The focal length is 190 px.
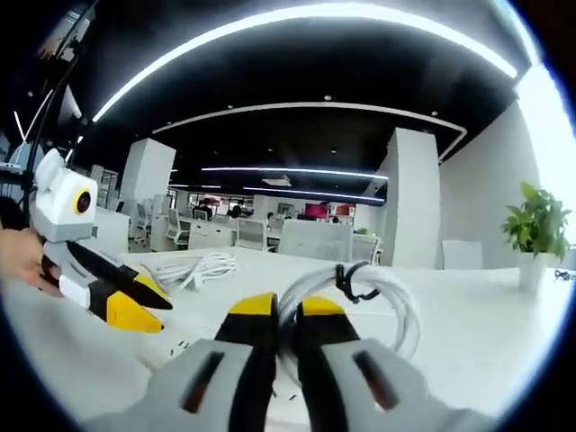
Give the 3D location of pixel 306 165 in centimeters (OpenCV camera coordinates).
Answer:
(47.6, -124.7, 462.7)

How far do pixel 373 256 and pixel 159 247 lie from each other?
11.697ft

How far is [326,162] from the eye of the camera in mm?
4344

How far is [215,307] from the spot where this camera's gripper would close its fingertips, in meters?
0.217

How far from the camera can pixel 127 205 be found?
10.285 feet

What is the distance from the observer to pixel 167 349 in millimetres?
133

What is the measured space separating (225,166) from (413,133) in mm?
4424

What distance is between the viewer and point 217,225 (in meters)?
2.642

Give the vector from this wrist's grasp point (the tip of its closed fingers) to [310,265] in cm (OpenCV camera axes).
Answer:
(8.6, 15.5, 63.5)

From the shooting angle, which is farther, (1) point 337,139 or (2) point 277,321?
(1) point 337,139

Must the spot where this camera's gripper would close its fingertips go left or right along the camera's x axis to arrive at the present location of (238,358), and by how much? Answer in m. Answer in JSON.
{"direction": "left", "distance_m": 0.029}

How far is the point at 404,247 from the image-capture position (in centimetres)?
219.9

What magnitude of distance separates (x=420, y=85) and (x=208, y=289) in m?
2.836

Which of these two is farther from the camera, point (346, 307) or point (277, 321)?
point (346, 307)

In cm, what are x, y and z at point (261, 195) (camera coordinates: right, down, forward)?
(-65.6, -49.0, 478.2)

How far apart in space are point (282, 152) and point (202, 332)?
431.5 cm

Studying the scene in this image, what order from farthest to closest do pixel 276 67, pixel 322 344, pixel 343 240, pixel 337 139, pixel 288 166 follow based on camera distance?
1. pixel 288 166
2. pixel 337 139
3. pixel 276 67
4. pixel 343 240
5. pixel 322 344

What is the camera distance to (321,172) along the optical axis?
4719 mm

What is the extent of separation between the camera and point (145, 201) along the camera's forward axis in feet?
10.922

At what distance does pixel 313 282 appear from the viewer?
0.090 metres

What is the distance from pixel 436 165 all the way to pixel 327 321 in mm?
3185

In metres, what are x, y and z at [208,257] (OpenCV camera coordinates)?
(-0.180, 0.098, 0.401)

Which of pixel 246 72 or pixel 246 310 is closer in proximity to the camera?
pixel 246 310

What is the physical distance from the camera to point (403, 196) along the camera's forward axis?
2.289 meters

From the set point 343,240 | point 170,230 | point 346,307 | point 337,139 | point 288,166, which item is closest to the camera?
point 346,307

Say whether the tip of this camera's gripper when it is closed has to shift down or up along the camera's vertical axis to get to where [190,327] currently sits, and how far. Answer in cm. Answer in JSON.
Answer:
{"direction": "down", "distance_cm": 9.0}

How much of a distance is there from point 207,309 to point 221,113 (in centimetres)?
342.6
